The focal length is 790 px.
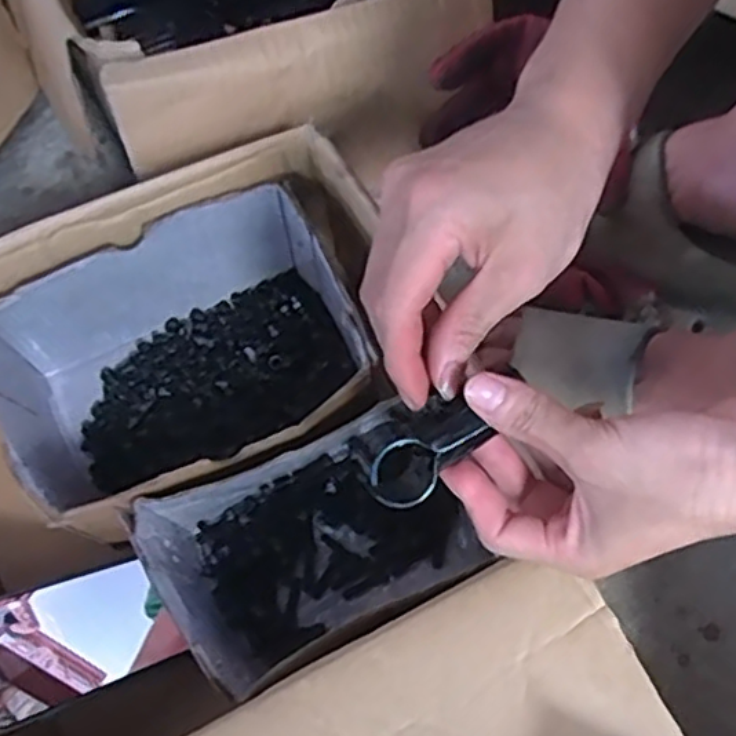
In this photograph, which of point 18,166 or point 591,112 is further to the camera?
point 18,166

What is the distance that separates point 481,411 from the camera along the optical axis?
332mm

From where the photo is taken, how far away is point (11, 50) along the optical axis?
673 millimetres

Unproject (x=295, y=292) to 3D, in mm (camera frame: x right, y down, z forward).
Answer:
(-50, -51, 574)

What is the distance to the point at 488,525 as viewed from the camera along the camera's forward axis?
349 millimetres

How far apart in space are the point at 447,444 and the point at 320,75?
314 mm

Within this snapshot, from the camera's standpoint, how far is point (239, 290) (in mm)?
587

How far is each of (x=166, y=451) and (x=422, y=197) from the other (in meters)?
0.292

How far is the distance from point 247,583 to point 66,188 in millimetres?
355

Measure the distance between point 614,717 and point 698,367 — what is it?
0.682ft

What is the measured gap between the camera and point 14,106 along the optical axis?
0.683 meters

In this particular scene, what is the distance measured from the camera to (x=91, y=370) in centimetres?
57.3

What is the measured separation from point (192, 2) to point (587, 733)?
62.1 cm

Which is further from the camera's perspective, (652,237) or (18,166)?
(18,166)

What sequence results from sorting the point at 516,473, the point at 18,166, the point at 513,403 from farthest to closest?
1. the point at 18,166
2. the point at 516,473
3. the point at 513,403

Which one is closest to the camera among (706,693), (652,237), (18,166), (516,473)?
(516,473)

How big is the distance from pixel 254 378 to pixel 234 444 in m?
0.053

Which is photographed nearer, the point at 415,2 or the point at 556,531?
the point at 556,531

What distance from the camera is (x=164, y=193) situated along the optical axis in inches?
19.68

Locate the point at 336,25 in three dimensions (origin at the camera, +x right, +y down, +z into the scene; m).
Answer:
(-0.018, -0.217, 0.544)

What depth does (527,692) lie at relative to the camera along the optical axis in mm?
354

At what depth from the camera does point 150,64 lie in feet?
1.744

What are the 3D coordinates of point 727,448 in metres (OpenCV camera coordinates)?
(0.136, 0.031, 0.291)
